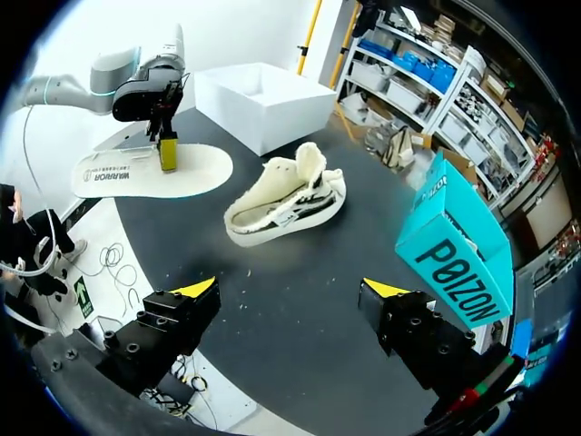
Point (318, 368) nearer to the lens than point (362, 200)?
Answer:
yep
Point (175, 99) nearer to the lens than point (449, 269)?
Answer:
yep
Point (175, 353) nearer to the lens than point (407, 170)?
Answer:
yep
Tell me how far into the scene point (211, 230) sits, measured from the camera. (Unit: millimeters)
Answer:
approximately 331 mm
